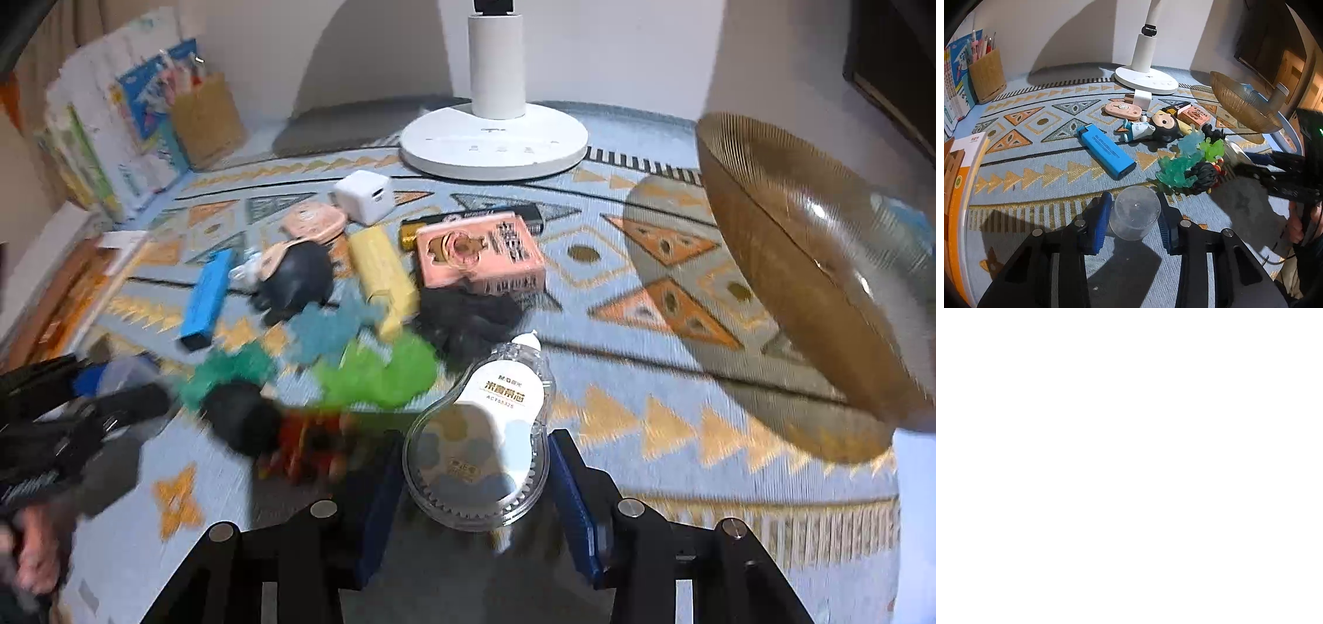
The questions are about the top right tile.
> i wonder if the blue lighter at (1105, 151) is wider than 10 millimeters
yes
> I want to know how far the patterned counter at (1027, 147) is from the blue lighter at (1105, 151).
around 10.5 centimeters
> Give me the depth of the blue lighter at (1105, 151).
around 15.0 centimeters
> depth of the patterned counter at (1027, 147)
around 14.8 centimeters
